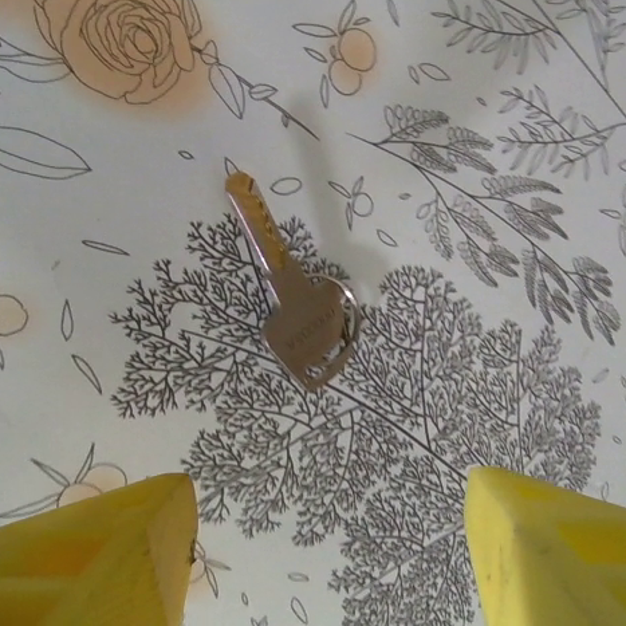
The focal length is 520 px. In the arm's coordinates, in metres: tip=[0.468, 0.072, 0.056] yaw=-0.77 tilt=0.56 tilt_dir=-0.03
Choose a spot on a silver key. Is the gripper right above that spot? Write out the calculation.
Silver key: at (292, 298)
Spot straight below the gripper: (268, 435)
Gap right in the image ≈ 0.006 m
Gap up in the image ≈ 0.032 m
Image right, in the arm's axes = (cos(yaw), sin(yaw)) = (cos(-0.77), sin(-0.77)) = (0.718, -0.696)
Image up, in the arm's axes = (-sin(yaw), cos(yaw)) = (0.696, 0.718)
Move = gap right · image right + gap up · image up = 0.006 · (0.718, -0.696) + 0.032 · (0.696, 0.718) = (0.027, 0.019) m
Target = tip + move = (0.468, 0.072) + (0.027, 0.019) = (0.495, 0.091) m
Distance to move = √(0.027² + 0.019²) = 0.033 m
Lined up (within 0.02 m)? 0.033 ≥ 0.02, so no
